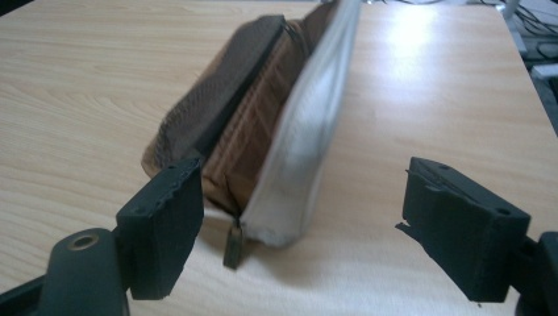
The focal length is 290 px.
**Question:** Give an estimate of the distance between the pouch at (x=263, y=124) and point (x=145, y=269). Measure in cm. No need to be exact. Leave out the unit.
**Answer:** 13

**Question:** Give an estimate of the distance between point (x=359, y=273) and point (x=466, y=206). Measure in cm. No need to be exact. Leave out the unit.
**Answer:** 12

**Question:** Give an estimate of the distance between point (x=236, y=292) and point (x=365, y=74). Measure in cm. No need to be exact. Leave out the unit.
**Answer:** 24

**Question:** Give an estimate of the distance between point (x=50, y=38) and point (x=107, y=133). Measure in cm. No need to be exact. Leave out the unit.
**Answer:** 29

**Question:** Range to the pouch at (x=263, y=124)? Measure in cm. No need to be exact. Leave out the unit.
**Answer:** 18

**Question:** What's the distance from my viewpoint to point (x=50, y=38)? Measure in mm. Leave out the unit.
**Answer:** 434

